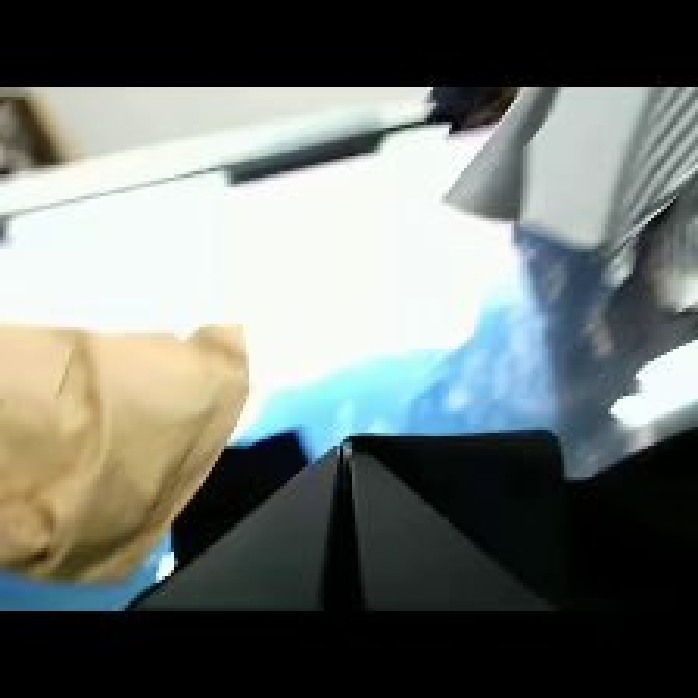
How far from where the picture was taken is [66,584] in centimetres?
60.6
